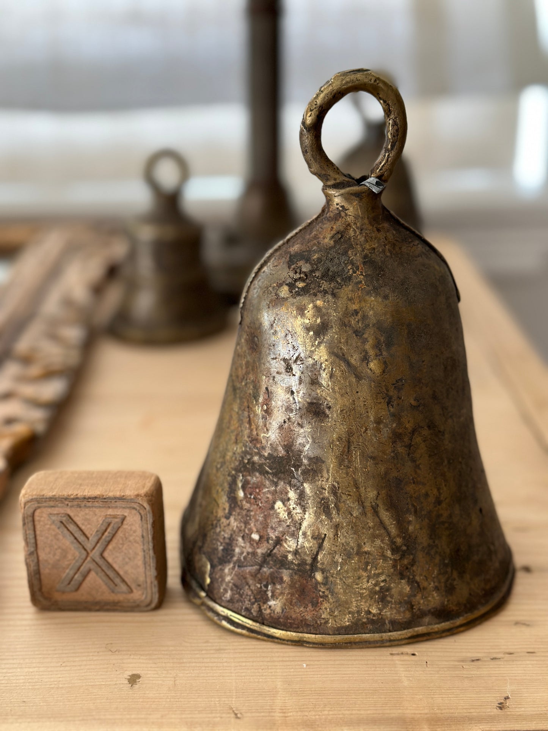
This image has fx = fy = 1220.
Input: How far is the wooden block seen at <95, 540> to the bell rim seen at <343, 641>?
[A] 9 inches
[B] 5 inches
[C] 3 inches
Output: [C]
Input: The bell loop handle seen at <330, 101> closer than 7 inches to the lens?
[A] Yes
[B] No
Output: [B]
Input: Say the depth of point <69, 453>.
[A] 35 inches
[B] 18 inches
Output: [B]
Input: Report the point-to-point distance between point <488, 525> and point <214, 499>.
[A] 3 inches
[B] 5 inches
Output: [A]
